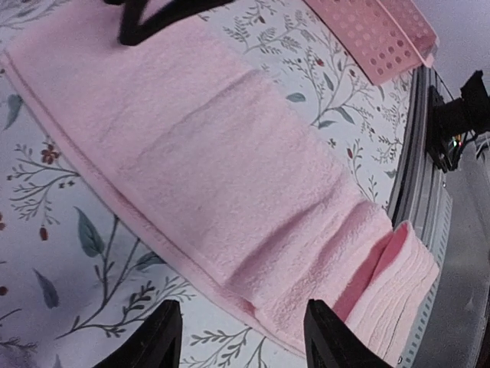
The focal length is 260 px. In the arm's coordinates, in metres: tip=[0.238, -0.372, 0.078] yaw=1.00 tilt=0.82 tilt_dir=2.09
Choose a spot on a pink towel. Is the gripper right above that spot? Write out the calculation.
Pink towel: pixel (189, 143)
Spot straight below the gripper: (194, 287)
Offset right in the picture ≈ -0.006 m
Offset up in the picture ≈ 0.097 m
Picture right, in the arm's axes = (cos(yaw), sin(yaw)) = (cos(1.00), sin(1.00)) = (0.540, 0.841)
Picture up, in the arm's axes = (-sin(yaw), cos(yaw)) = (-0.841, 0.540)
Move = offset right * picture right + offset up * picture up = -0.006 * (0.540, 0.841) + 0.097 * (-0.841, 0.540) = (-0.085, 0.047) m
Target = tip + move = (0.238, -0.372) + (-0.085, 0.047) = (0.153, -0.325) m
Distance to move = sqrt((-0.085)^2 + 0.047^2) = 0.097 m
Lined up (within 0.02 m)? 0.097 >= 0.02, so no
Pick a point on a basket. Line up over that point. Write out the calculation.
Basket: pixel (387, 34)
Spot straight below the gripper: (194, 287)
Offset right in the picture ≈ 0.191 m
Offset up in the picture ≈ 0.254 m
Picture right, in the arm's axes = (cos(yaw), sin(yaw)) = (cos(1.00), sin(1.00)) = (0.540, 0.841)
Picture up, in the arm's axes = (-sin(yaw), cos(yaw)) = (-0.841, 0.540)
Move = offset right * picture right + offset up * picture up = 0.191 * (0.540, 0.841) + 0.254 * (-0.841, 0.540) = (-0.110, 0.298) m
Target = tip + move = (0.238, -0.372) + (-0.110, 0.298) = (0.128, -0.074) m
Distance to move = sqrt((-0.110)^2 + 0.298^2) = 0.318 m
Lined up before moving (within 0.02 m)? 0.318 >= 0.02, so no
